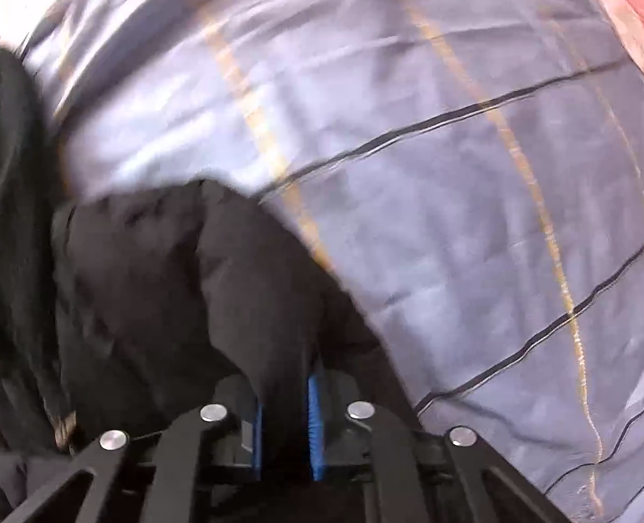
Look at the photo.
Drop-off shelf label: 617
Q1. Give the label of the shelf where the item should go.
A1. The shelf label is 617.

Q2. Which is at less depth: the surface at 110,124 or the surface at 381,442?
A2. The surface at 381,442

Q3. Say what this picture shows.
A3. A black gripper is at a puffy black piece of fabric lying on a greyish-purple sheet with black and yellow lines.

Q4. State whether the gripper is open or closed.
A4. The gripper is open, with black fabric between its fingers.

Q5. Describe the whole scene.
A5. A greyish-purple sheet with crossing black and yellow lines fills much of the view, with a bit of pink at the top right corner. Puffy black fabric lies on the left side and reaches down to the gripper. The gripper, at the bottom edge, is black with silver round fasteners and blue inner pads.

